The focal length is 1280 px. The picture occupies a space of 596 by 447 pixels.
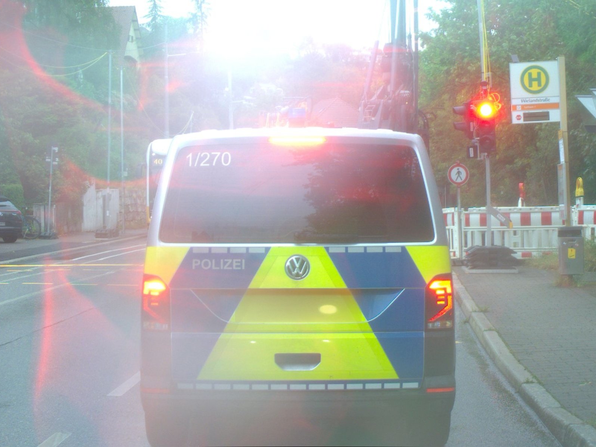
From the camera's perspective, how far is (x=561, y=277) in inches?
833

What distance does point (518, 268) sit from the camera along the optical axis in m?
22.1

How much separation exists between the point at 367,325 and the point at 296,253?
55cm

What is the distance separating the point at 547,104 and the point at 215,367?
42.6ft

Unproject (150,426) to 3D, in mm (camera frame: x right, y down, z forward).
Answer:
(-818, 1123, 7103)

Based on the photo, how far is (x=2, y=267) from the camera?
26.6 m

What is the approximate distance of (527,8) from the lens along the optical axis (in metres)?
32.5

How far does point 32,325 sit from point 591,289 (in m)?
8.08

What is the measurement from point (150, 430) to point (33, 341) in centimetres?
687

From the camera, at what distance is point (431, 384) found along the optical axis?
7.03 m

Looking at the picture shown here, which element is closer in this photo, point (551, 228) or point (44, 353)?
point (44, 353)

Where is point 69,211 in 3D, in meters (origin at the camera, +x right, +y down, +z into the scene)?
(-7.67, -0.39, 42.90)

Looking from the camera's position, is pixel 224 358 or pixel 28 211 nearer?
pixel 224 358

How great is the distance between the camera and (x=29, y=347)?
42.5ft

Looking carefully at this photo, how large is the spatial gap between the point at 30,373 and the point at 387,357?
5.14 m

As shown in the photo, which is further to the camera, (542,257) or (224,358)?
(542,257)

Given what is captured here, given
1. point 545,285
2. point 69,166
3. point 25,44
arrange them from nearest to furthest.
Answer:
point 545,285 → point 69,166 → point 25,44

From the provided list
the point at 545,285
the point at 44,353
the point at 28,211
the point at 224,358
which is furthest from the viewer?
the point at 28,211

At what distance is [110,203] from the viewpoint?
4892cm

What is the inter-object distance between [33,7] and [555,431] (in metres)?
42.8

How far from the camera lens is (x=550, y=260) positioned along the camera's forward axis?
2325cm

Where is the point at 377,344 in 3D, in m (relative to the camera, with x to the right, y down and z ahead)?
(0.44, 0.66, 6.98)

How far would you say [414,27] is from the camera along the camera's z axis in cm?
5796
